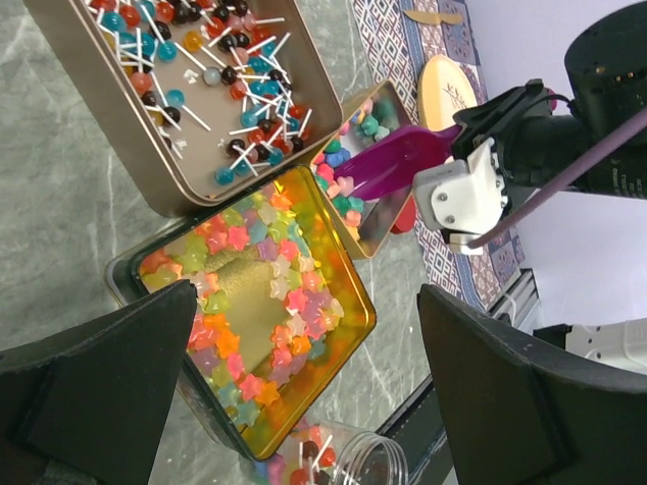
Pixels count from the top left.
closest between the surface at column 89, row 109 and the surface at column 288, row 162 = surface at column 89, row 109
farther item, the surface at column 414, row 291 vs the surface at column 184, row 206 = surface at column 414, row 291
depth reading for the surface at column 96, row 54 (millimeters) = 233
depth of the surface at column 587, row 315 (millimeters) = 821
